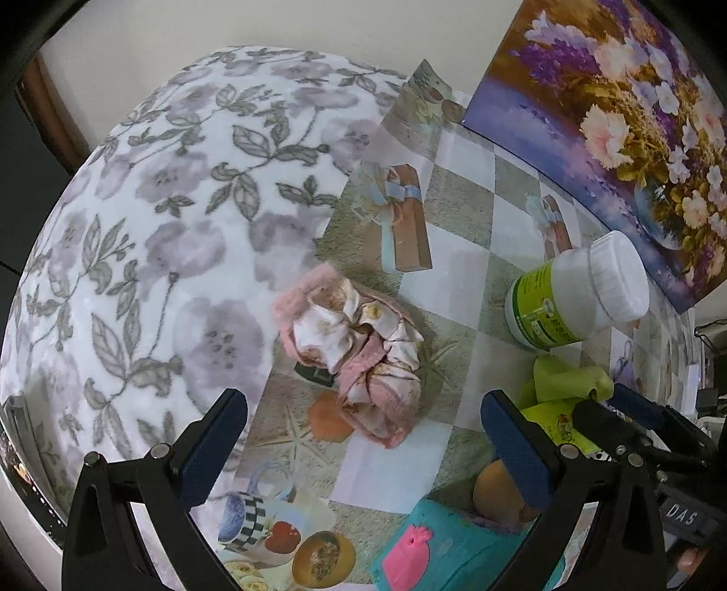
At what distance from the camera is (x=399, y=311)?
160 mm

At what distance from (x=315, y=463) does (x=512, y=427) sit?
112 millimetres

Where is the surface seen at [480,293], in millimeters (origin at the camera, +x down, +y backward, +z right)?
(-14, -189, 85)

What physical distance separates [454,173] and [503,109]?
11.0cm

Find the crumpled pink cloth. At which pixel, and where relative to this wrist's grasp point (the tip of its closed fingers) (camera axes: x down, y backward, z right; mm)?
[352, 353], offset (-15, -8, -4)

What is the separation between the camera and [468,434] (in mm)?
164

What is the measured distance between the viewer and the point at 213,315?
0.508 ft

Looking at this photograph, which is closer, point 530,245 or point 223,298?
point 223,298

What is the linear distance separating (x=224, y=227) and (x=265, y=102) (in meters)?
0.153

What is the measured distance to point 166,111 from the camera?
0.188 meters

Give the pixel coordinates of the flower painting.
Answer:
(614,114)

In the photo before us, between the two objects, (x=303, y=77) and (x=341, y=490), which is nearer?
(x=341, y=490)

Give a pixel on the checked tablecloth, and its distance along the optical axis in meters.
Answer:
[459, 255], 0.194 meters

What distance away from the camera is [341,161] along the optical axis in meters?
0.198

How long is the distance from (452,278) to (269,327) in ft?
0.413

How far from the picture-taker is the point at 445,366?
172 mm

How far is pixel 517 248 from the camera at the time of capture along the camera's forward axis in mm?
208

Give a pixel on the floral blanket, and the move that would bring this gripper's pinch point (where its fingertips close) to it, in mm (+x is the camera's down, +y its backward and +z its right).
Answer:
(173, 218), offset (-104, -33, -140)

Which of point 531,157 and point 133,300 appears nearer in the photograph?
point 133,300

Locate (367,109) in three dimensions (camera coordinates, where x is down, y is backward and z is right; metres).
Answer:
(-0.198, -0.220, 0.005)

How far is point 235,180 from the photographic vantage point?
0.179 m
